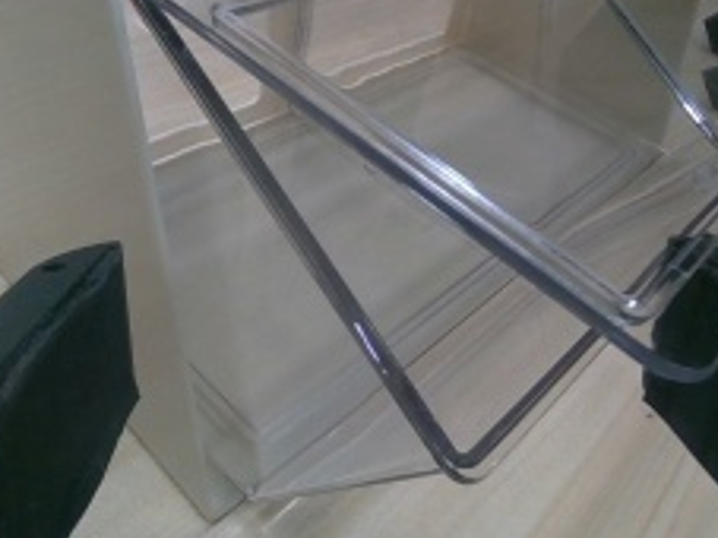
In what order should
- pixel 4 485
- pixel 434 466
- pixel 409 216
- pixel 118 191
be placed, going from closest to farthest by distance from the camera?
1. pixel 4 485
2. pixel 118 191
3. pixel 434 466
4. pixel 409 216

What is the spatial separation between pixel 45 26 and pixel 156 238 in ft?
0.136

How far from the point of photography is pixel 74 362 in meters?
0.077

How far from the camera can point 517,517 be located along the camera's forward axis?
18.1cm

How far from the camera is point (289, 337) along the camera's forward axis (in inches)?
8.14

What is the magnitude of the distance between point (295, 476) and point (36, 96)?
10.8cm

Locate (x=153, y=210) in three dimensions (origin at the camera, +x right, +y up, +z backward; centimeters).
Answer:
(-3.6, 1.0, -11.6)

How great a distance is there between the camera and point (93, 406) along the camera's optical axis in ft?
0.273

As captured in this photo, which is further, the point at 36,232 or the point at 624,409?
the point at 624,409

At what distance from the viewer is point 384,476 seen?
18.1cm

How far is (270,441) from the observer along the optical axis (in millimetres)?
180

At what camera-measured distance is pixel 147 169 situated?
113mm

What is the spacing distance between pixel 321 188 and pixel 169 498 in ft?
0.430

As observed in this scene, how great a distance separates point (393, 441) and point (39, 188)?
0.364 feet

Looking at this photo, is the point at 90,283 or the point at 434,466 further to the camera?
the point at 434,466

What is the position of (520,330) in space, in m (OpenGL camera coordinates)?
(0.052, -0.020, -0.228)

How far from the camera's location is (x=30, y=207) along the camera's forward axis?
0.158m
